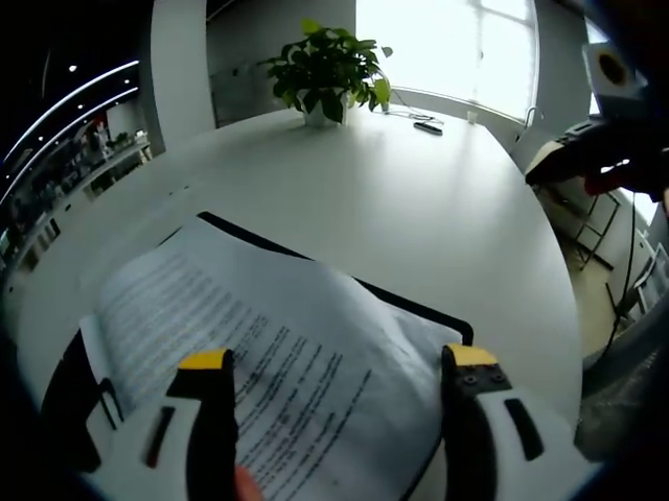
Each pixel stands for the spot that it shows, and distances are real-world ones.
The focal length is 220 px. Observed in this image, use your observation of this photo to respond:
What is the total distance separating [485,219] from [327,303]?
231mm

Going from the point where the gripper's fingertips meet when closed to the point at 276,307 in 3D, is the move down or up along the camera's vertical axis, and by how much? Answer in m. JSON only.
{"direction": "up", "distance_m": 0.020}

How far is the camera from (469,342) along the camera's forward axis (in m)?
0.12

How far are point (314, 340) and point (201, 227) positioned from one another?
0.19 meters

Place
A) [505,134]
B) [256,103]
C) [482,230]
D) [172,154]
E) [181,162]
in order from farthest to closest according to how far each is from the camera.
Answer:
[256,103] > [505,134] > [172,154] > [181,162] > [482,230]

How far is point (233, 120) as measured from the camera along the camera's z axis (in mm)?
2558

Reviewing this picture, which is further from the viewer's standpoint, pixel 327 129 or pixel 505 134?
pixel 505 134

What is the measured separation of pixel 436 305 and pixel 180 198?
0.38 meters

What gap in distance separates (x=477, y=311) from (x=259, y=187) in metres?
0.30

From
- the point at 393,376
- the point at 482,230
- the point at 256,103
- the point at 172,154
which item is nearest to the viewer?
the point at 393,376

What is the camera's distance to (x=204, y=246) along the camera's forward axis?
0.19m

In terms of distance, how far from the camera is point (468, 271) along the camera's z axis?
6.89 inches

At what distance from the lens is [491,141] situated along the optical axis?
0.68 metres

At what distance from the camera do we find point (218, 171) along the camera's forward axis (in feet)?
1.18

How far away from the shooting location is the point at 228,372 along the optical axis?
81 mm

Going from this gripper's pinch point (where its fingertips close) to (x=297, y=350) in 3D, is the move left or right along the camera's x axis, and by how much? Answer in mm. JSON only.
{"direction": "left", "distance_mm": 27}

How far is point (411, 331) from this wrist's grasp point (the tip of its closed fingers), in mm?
44

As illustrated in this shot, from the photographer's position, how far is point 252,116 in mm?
2436

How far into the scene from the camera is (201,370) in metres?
0.07

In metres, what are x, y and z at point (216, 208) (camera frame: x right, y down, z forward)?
(-0.159, -0.055, 0.257)

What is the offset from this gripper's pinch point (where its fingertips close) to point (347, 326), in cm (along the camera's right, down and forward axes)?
(0.3, -1.2, 1.2)

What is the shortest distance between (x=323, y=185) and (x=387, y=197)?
88mm

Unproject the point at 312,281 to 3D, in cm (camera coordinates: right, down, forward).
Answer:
(-1.8, 2.3, 15.7)

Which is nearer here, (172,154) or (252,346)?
(252,346)

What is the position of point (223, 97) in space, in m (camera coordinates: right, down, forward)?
(-1.662, -2.219, 2.311)
